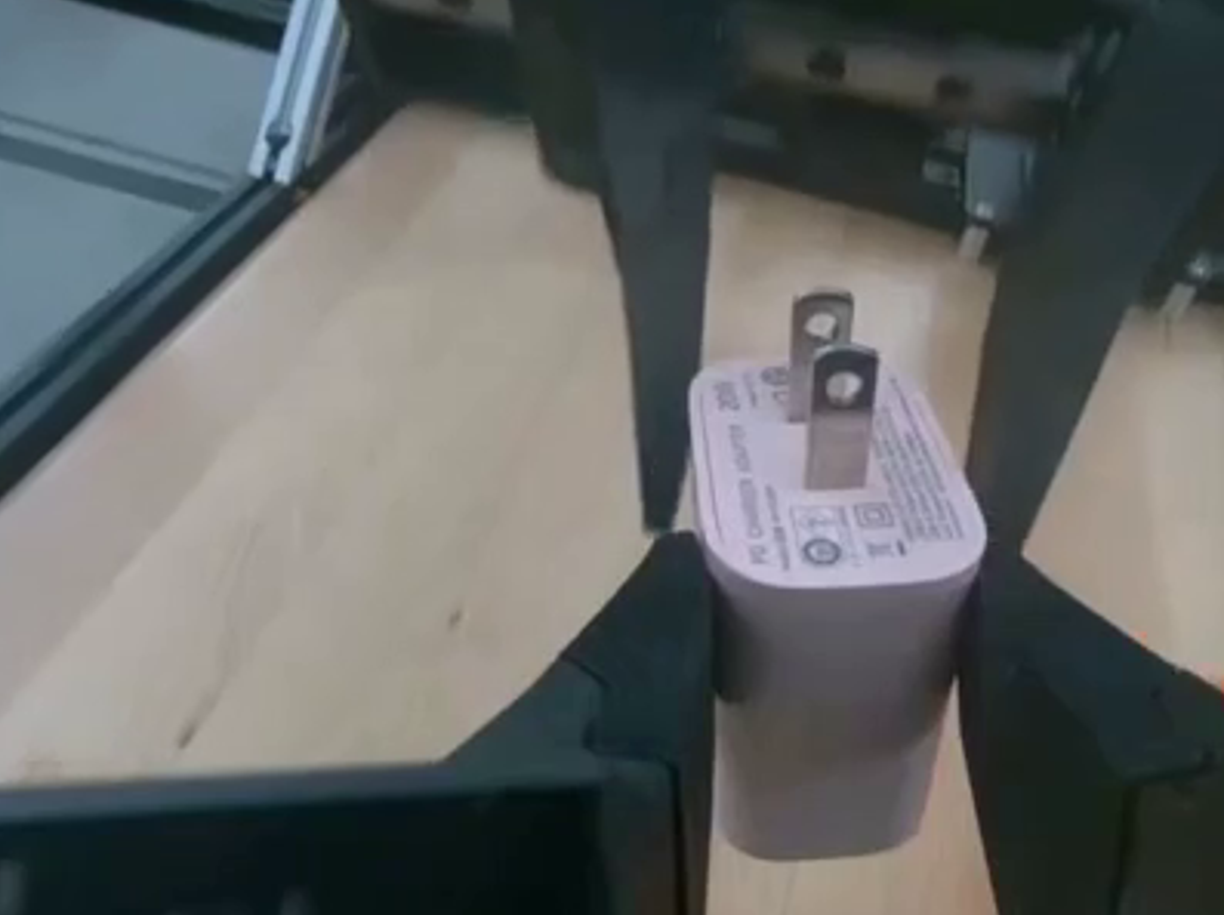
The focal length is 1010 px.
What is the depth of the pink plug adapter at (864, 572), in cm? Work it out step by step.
Physical span ≈ 2.4 cm
Endpoints: (718, 583), (979, 565)
Span in the image = √((979 - 718)² + (583 - 565)²) = 262 px
Depth = focal length · physical span / span in the image = 1010 · 2.4 / 262 = 9.3 cm
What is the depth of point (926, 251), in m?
0.499
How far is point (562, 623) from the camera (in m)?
0.307
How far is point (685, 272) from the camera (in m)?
0.133
